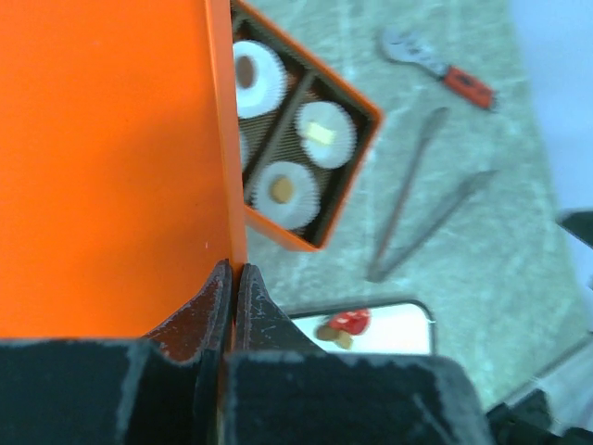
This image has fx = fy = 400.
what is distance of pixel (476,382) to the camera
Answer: Around 64.2 centimeters.
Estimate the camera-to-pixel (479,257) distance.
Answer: Close to 66.0 centimeters.
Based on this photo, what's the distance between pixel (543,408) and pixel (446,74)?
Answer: Around 56.1 centimeters.
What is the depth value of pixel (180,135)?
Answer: It's about 14.4 centimeters away.
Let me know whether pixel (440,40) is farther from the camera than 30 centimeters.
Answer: Yes.
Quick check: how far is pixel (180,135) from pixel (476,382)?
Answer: Close to 65.4 centimeters.
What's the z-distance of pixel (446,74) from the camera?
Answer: 63.2 centimeters from the camera.
